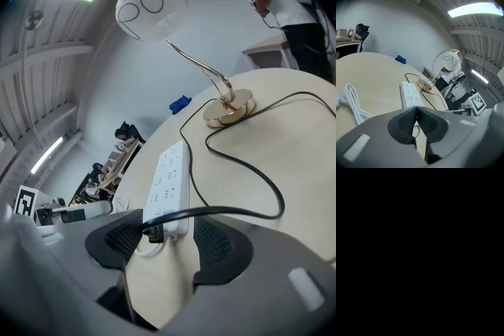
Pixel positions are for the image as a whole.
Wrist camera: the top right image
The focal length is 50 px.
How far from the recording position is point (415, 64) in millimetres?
1764

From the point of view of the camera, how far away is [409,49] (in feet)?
4.492

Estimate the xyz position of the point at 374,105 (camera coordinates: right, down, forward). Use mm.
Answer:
(-140, 68, 112)

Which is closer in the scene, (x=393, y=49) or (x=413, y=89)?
(x=413, y=89)

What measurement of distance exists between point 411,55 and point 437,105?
167.3 centimetres

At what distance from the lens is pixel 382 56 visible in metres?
0.421

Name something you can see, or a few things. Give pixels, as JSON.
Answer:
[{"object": "bundled white cable", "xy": [352, 101]}]

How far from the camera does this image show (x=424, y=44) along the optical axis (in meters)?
1.381

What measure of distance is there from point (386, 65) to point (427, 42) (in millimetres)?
1703

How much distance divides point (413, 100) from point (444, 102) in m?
0.373

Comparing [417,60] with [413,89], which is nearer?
[413,89]

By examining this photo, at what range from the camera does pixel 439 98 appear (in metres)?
0.456

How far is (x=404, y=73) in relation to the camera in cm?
41.2

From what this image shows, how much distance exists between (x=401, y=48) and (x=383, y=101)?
1674 mm

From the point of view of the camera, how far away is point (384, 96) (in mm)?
159

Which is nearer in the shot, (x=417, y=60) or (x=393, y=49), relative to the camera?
(x=393, y=49)

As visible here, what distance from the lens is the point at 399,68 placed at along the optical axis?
0.433 meters

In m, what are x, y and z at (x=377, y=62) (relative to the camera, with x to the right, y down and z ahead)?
(-0.321, -0.160, 0.281)
